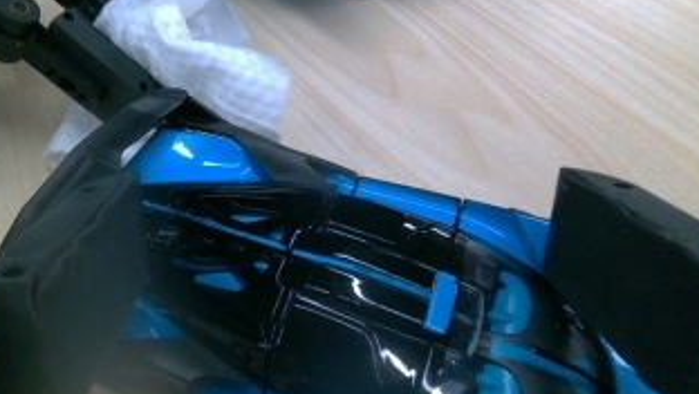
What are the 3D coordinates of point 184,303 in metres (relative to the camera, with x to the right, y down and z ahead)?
(-0.032, 0.021, 0.094)

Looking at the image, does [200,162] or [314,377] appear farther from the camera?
[200,162]

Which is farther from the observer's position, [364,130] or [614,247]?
[364,130]

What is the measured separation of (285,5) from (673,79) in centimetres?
14.0

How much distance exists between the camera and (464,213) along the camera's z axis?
11.1cm

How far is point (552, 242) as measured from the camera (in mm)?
100

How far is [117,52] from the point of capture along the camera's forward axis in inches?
5.01

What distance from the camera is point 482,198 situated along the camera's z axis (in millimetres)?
142

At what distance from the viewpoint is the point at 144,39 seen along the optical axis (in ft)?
0.419

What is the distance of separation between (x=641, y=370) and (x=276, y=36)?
0.510 ft

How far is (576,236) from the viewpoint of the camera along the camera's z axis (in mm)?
86

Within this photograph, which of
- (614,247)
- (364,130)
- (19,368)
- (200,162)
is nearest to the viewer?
(19,368)

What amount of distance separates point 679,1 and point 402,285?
0.577ft

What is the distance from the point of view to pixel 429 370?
85 mm

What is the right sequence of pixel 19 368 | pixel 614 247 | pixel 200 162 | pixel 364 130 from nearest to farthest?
pixel 19 368 < pixel 614 247 < pixel 200 162 < pixel 364 130

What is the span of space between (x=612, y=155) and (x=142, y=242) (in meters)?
0.133

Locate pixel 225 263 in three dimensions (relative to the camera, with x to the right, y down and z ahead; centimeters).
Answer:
(-2.5, 1.3, 9.6)

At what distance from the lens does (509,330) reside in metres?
0.096

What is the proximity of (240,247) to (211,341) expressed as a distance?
1.8 cm

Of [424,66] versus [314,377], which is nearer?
[314,377]

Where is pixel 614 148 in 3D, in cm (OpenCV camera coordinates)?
(7.8, -1.5, 15.1)

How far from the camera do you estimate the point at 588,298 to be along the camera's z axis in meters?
0.085

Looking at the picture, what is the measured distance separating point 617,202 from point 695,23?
5.75 inches
